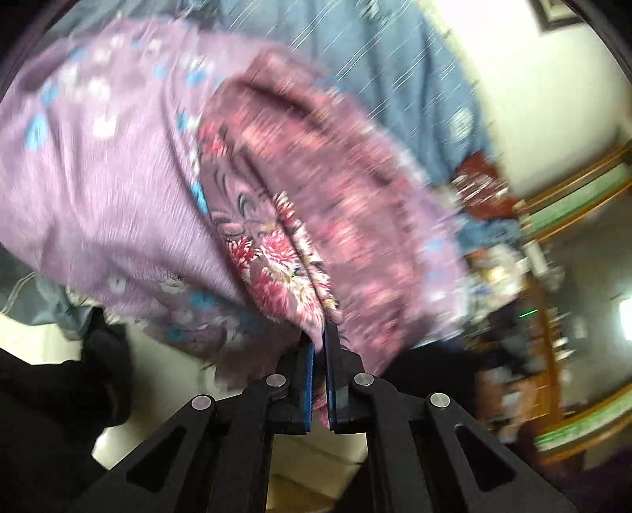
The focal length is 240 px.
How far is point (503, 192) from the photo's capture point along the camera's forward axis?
819 millimetres

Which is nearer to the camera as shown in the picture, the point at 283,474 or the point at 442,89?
the point at 283,474

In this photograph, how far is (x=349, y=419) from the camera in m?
0.07

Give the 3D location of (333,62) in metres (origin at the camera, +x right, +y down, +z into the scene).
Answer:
(0.031, -0.450, 0.387)

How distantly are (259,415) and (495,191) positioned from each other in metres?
1.14

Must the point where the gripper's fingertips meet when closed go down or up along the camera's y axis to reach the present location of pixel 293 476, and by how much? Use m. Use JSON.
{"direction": "down", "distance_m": 0.423}

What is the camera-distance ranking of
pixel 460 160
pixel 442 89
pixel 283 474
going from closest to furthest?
pixel 283 474 → pixel 442 89 → pixel 460 160

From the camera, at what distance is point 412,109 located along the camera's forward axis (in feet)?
1.76

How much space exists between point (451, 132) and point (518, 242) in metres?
0.73

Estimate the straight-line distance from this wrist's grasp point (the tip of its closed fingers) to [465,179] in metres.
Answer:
1.00

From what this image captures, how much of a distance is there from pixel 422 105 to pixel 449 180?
1.178 ft

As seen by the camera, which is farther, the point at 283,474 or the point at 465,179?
the point at 465,179

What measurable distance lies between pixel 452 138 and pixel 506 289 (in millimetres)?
711

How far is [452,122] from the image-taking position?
0.60 m

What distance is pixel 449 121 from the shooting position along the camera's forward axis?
59.5 cm

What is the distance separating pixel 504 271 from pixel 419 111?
0.81 metres

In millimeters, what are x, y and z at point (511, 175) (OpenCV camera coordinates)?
(1372, -673, 1236)

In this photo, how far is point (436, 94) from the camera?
514mm

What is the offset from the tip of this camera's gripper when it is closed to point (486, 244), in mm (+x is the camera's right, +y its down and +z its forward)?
(738, -148, 763)

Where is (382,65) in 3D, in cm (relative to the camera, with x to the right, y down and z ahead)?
(15.3, -49.8, 42.3)

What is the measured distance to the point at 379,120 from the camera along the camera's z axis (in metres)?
0.54

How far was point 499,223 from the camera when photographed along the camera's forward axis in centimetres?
86.7

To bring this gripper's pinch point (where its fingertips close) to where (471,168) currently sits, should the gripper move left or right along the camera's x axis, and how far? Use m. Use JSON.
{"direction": "right", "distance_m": 0.632}

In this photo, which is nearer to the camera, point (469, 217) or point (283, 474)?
point (283, 474)

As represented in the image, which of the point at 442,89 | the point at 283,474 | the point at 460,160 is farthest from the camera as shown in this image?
the point at 460,160

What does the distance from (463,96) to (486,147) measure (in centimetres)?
29.6

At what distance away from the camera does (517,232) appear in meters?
0.92
